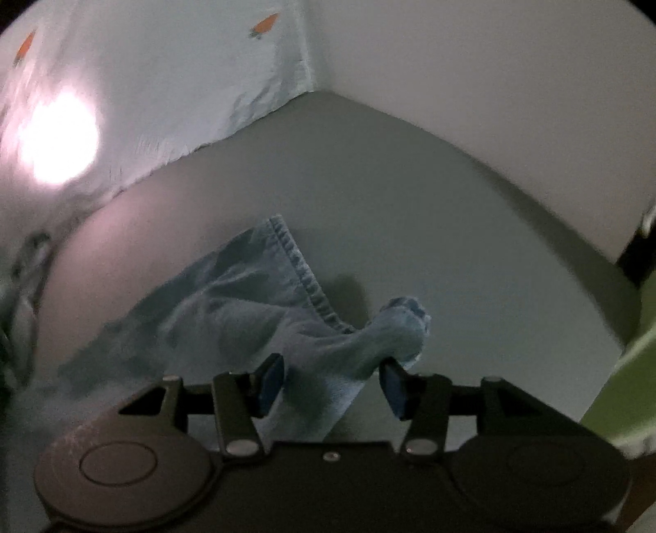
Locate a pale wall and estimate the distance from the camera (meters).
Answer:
(492, 82), 0.262 meters

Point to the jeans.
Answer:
(230, 320)

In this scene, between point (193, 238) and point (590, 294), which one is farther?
point (193, 238)

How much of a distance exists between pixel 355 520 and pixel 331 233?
1.053 ft

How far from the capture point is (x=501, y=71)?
0.791 feet

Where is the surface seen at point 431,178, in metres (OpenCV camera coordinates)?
(0.129, -0.142, 0.371)

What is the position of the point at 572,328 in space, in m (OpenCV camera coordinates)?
(0.230, 0.041, 0.225)

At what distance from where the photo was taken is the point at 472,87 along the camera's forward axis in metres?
0.293

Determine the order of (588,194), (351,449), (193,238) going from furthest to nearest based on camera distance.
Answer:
(193,238) → (588,194) → (351,449)

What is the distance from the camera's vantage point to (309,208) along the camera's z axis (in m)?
0.378

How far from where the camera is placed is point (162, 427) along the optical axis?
58mm

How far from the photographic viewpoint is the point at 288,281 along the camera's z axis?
290mm

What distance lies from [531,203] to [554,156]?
0.078m

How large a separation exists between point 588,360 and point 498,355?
4.00 inches

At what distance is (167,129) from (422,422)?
2.317ft

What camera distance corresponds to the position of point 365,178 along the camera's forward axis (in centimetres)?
39.4

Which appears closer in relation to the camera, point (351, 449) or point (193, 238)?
point (351, 449)

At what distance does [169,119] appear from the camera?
515 mm

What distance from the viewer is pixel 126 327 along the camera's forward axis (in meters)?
0.295
